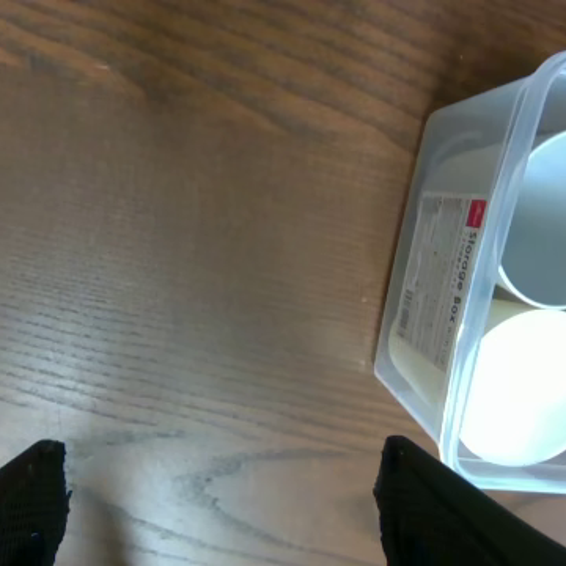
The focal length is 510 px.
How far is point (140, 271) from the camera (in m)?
0.28
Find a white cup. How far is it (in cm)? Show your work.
Pixel: (538, 387)
Endpoints: (520, 464), (555, 311)
Size in the image = sqrt((555 - 520)^2 + (464 - 311)^2) = 157 px
Physical size: about 7.2 cm
Distance = focal length * physical size / size in the image = 510 * 7.2 / 157 = 23.4 cm
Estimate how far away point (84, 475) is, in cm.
30.3
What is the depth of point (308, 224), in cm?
29.0
